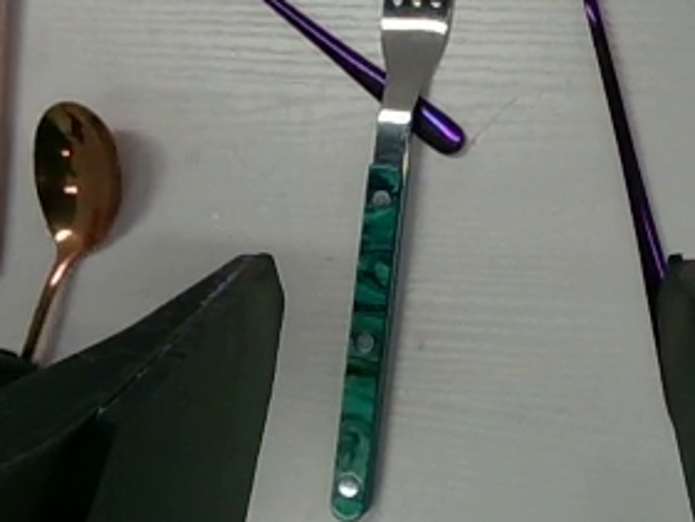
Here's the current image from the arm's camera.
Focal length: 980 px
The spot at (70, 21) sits 38 centimeters from the camera.
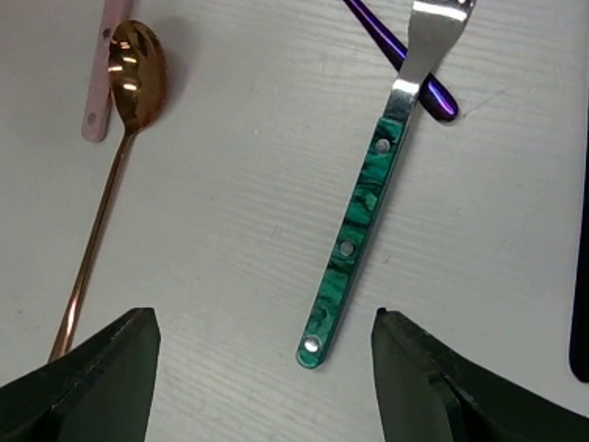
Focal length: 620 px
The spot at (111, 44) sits 30 centimeters from the camera.
